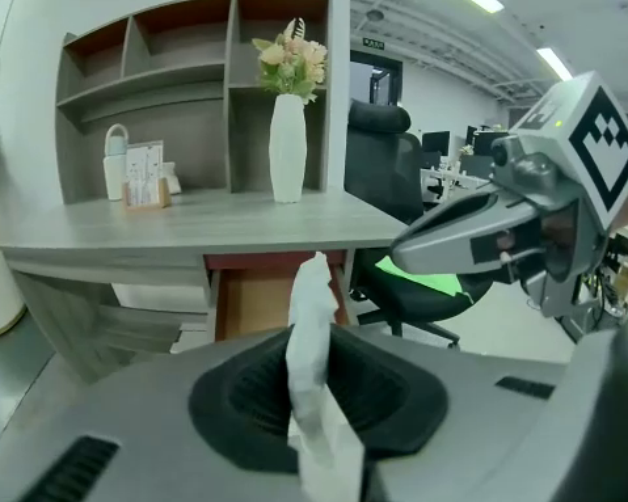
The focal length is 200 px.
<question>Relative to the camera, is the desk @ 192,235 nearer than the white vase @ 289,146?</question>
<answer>Yes</answer>
